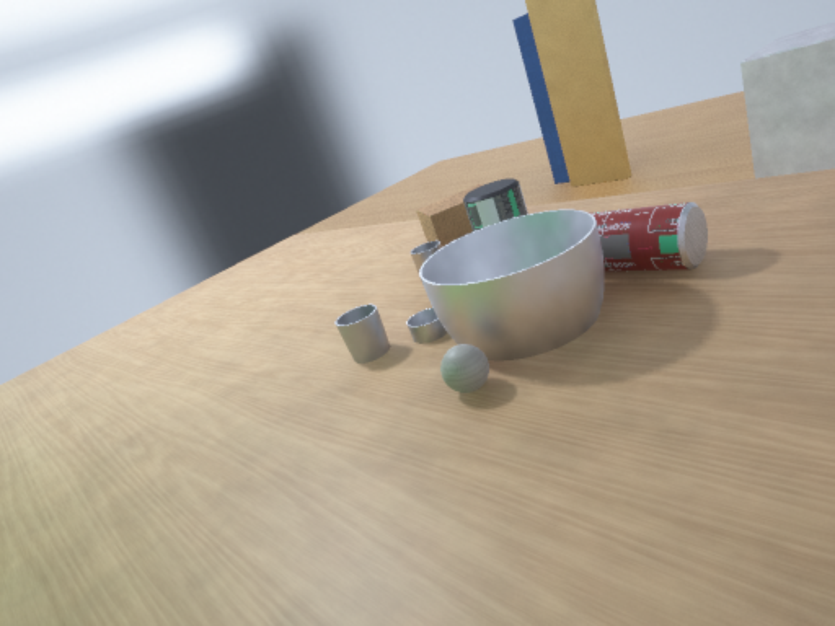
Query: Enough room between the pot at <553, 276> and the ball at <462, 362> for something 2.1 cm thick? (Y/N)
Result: N
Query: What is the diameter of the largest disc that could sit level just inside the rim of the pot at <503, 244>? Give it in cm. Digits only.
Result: 17.2
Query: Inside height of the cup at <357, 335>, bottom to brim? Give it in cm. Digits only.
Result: 4.4
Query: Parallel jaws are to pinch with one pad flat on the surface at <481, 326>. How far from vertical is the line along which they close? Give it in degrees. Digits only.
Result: 82
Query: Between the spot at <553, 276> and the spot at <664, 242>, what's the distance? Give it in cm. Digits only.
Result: 14.4
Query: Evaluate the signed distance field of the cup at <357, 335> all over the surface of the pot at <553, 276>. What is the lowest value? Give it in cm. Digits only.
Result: 7.3
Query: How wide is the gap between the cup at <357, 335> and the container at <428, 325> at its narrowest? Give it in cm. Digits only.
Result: 2.7
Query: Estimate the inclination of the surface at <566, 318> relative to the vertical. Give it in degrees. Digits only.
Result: 14
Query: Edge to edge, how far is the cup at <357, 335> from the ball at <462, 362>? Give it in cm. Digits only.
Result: 13.6
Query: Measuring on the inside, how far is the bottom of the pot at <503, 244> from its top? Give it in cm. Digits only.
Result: 8.6
